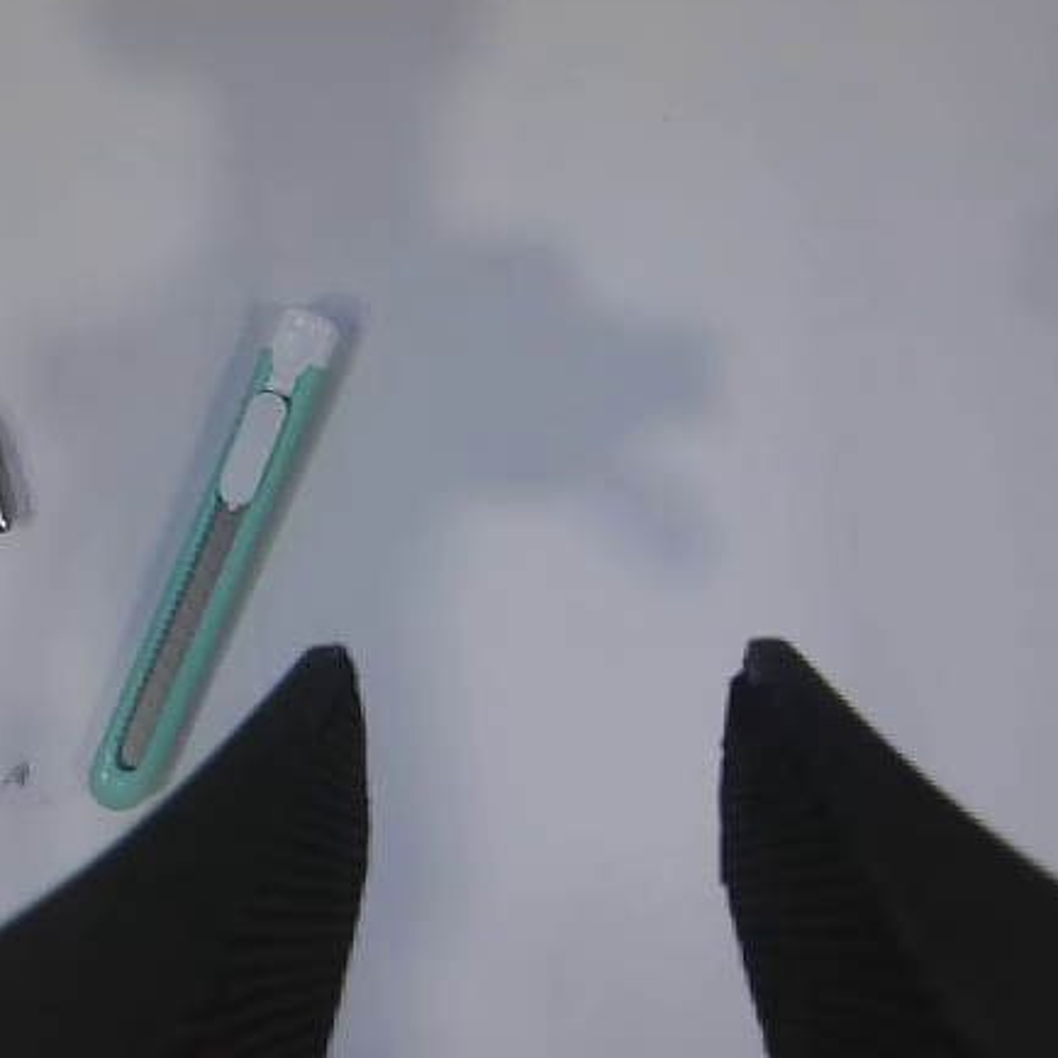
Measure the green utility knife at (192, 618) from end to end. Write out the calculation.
Real size ≈ 12.7 cm
Edge pixels: (115, 807), (318, 316)
Size in pixels = √((318 - 115)² + (807 - 316)²) = 531 px
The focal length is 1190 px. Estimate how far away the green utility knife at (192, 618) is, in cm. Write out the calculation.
Depth = focal length × real size / size in pixels = 1190 × 12.7 / 531 = 28.5 cm
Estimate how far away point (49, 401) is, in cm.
30.3
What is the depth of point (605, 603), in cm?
29.9
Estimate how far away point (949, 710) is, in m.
0.297
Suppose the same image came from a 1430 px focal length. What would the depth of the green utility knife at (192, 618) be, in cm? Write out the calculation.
Depth = focal length × real size / size in pixels = 1430 × 12.7 / 531 = 34.2 cm
